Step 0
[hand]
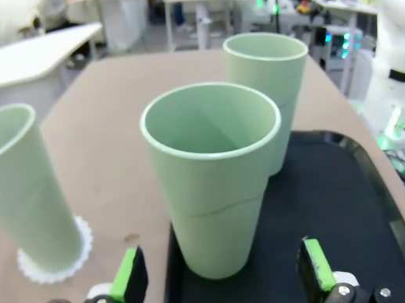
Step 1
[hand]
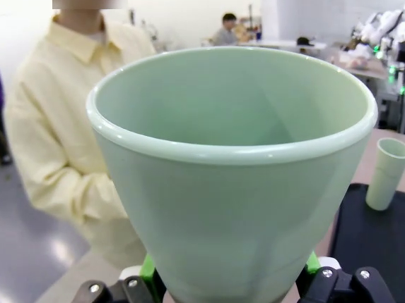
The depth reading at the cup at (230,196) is 5.3 cm.
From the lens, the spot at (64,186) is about 53.4 cm away.
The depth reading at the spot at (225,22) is 333.9 cm.
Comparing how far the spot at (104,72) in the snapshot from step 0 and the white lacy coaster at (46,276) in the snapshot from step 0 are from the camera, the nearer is the white lacy coaster at (46,276) in the snapshot from step 0.
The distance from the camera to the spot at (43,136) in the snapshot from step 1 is 49.4 cm.
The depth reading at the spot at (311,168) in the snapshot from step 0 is 35.7 cm.
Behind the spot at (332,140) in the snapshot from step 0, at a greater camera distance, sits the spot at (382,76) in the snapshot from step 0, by 16.7 cm.
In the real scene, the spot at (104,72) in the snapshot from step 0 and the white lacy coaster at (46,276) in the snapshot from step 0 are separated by 53.3 cm, point to point.
